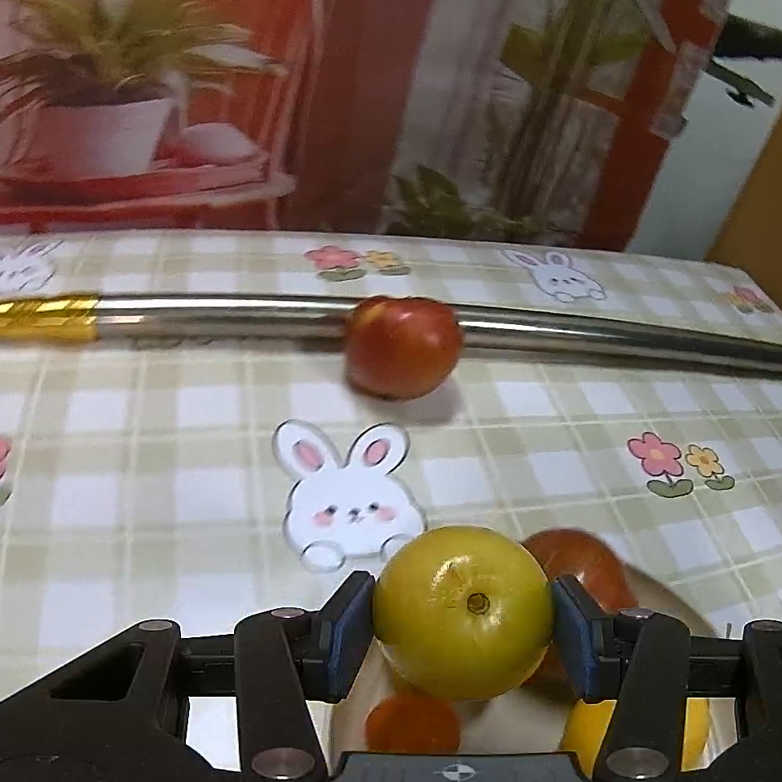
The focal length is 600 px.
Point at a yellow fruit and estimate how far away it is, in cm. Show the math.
Position in the image: (463, 598)
Endpoints: (462, 526), (462, 699)
Span in pixels = 699 − 526 = 173 px
Physical span ≈ 4.0 cm
Distance from the camera = focal length × physical span ÷ span in pixels = 600 × 4.0 ÷ 173 = 13.9 cm
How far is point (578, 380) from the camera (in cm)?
42.2
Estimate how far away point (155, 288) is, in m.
0.375
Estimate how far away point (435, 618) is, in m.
0.126
